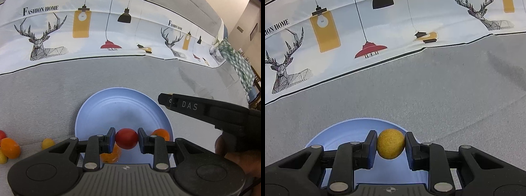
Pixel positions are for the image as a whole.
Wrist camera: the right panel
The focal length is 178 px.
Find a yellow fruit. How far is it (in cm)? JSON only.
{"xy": [391, 144], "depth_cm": 12.4}
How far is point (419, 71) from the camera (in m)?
0.349
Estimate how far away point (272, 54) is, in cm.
42.4
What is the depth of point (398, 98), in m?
0.313
